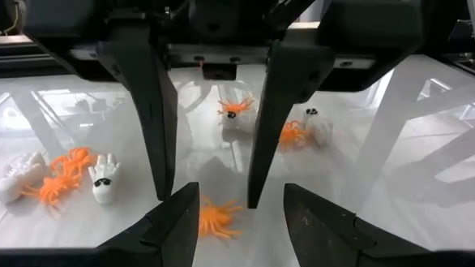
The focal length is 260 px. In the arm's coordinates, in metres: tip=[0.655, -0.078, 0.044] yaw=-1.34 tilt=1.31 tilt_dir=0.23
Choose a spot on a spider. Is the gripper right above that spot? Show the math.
Spider: at (215, 215)
Going straight down, the gripper lands at: (240, 242)
Offset right in the picture ≈ -0.013 m
Offset up in the picture ≈ 0.015 m
Picture right, in the arm's axes = (cos(yaw), sin(yaw)) = (cos(-1.34), sin(-1.34)) = (0.229, -0.973)
Picture up, in the arm's axes = (-sin(yaw), cos(yaw)) = (0.973, 0.229)
Move = offset right × picture right + offset up × picture up = -0.013 × (0.229, -0.973) + 0.015 × (0.973, 0.229) = (0.012, 0.016) m
New position = tip + move = (0.655, -0.078) + (0.012, 0.016) = (0.667, -0.062) m
Distance to move = √(0.012² + 0.016²) = 0.02000 m
Lined up (within 0.02 m)? 0.02000 ≥ 0.02, so no
